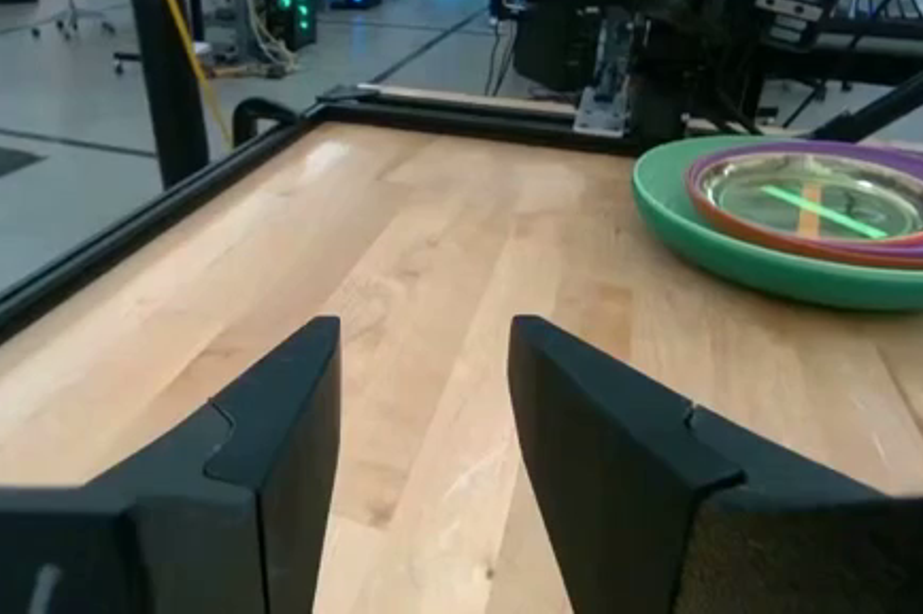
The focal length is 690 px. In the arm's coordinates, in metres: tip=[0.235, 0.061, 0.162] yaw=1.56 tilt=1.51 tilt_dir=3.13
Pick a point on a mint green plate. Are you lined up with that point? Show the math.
Mint green plate: pixel (828, 283)
Where the gripper would land if it went straight down: below the image
Offset right in the image ≈ 0.269 m
Offset up in the image ≈ 0.274 m
Image right, in the arm's axes = (cos(yaw), sin(yaw)) = (cos(1.56), sin(1.56)) = (0.011, 1.000)
Image up, in the arm's axes = (-sin(yaw), cos(yaw)) = (-1.000, 0.011)
Move = offset right * image right + offset up * image up = 0.269 * (0.011, 1.000) + 0.274 * (-1.000, 0.011) = (-0.271, 0.272) m
New position = tip + move = (0.235, 0.061) + (-0.271, 0.272) = (-0.036, 0.333) m
Distance to move = sqrt((-0.271)^2 + 0.272^2) = 0.384 m
Lined up (within 0.02 m)? 0.384 >= 0.02, so no
